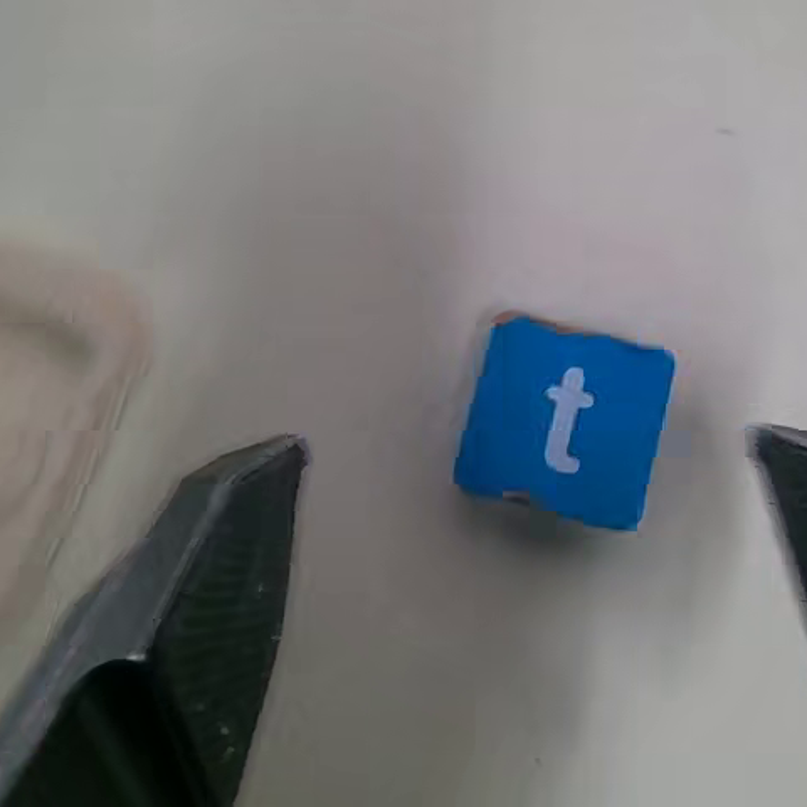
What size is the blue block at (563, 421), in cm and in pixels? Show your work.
Real span: about 3.0 cm
Edges: (472, 400), (657, 444)
Span in the image = sqrt((657 - 472)^2 + (444 - 400)^2) = 190 px
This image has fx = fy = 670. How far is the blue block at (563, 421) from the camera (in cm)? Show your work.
Depth = focal length * real span / span in the image = 670 * 3.0 / 190 = 10.6 cm
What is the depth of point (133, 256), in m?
0.12
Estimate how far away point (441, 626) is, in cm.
10.5
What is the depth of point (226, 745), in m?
0.07
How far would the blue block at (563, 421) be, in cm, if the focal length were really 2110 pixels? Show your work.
Depth = focal length * real span / span in the image = 2110 * 3.0 / 190 = 33.3 cm
